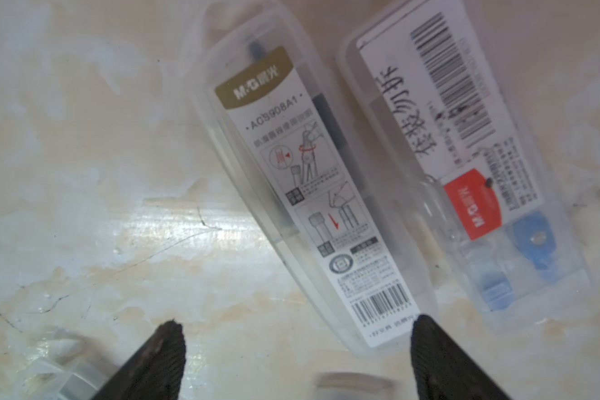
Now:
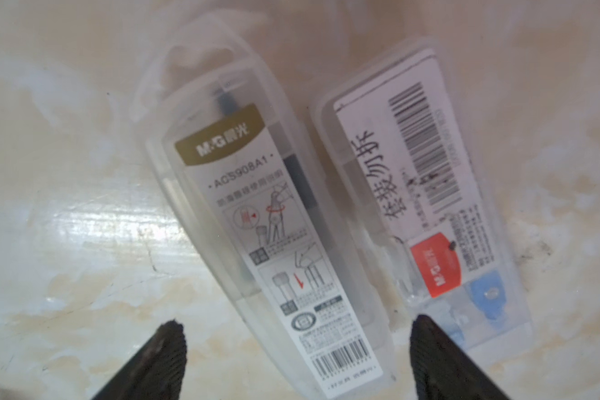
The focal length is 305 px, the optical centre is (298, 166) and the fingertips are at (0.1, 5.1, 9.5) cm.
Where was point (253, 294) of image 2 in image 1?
[291, 235]
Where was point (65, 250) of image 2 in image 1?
[129, 206]
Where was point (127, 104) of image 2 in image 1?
[175, 65]
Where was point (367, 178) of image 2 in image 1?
[394, 114]
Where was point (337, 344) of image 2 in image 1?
[375, 288]
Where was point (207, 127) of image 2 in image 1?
[242, 72]
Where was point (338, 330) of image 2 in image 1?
[376, 273]
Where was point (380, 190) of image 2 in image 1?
[408, 127]
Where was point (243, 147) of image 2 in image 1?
[275, 88]
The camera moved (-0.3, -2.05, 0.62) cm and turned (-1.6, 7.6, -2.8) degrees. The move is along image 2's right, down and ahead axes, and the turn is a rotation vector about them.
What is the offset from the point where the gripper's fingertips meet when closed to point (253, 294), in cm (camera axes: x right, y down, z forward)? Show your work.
In image 1: (291, 235)
Lens distortion: small
Corrected for the turn = (291, 235) rotated by (1.6, -7.6, 2.8) degrees = (247, 225)
Shift in y = 225 - 294 = -69 px
Pixels from centre = 225 - 166 = 59 px
Depth = (focal length * move down - pixels from centre * move ahead) / shift = (305 * (-2.05) - 59 * 0.62) / (-69) = (-625.25 - 36.58) / (-69) = -661.83 / (-69) = 9.6 cm
Right of the camera ~ -1.4 cm
Down from the camera ~ 3.8 cm
From the fingertips = (right, down, depth) - fingertips = (-1.4, 3.8, 9.6) - (0.1, 5.1, 9.5) = (-1.5, -1.3, 0.1) cm
Between the fingers? maybe
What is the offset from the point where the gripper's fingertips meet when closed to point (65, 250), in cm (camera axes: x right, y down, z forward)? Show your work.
In image 1: (129, 206)
Lens distortion: small
Corrected for the turn = (129, 206) rotated by (1.6, -7.6, 2.8) degrees = (70, 190)
Shift in y = 190 - 250 = -60 px
Pixels from centre = 190 - 166 = 24 px
Depth = (focal length * move down - pixels from centre * move ahead) / shift = (305 * (-2.05) - 24 * 0.62) / (-60) = (-625.25 - 14.88) / (-60) = -640.13 / (-60) = 10.7 cm
Right of the camera = (x - centre x) * depth / focal length = (65 - 298) * 10.7 / 305 = -8.2 cm
Down from the camera = (y - centre y) * depth / focal length = (250 - 166) * 10.7 / 305 = 2.9 cm
From the fingertips = (right, down, depth) - fingertips = (-8.2, 2.9, 10.7) - (0.1, 5.1, 9.5) = (-8.3, -2.2, 1.2) cm
Between the fingers? no
